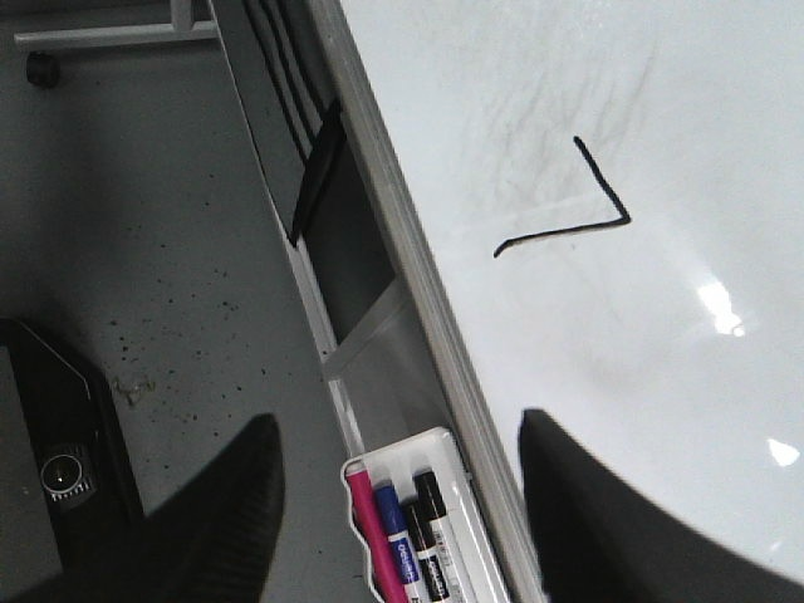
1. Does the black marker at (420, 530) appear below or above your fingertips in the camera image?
Below.
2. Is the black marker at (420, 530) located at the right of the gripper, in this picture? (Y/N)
Y.
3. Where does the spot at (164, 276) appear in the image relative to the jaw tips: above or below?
Above.
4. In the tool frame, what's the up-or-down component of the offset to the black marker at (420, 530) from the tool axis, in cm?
down by 23.5
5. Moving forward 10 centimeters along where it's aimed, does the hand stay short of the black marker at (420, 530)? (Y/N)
Y.
